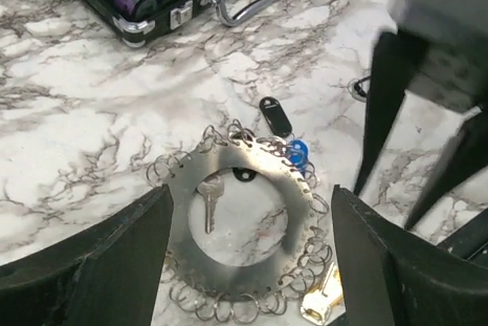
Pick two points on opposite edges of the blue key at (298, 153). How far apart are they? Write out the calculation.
Actual size ~ 2.6 cm
Edges: (289, 143), (308, 163)
Size in pixels = sqrt((308 - 289)**2 + (163 - 143)**2) = 28 px
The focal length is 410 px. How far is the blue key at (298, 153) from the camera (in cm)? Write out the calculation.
Depth = focal length * actual size / size in pixels = 410 * 2.6 / 28 = 38.1 cm
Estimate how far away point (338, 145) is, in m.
0.421
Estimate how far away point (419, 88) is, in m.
0.235
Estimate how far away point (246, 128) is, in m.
0.398
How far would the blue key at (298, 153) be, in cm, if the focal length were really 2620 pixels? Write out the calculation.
Depth = focal length * actual size / size in pixels = 2620 * 2.6 / 28 = 243.3 cm
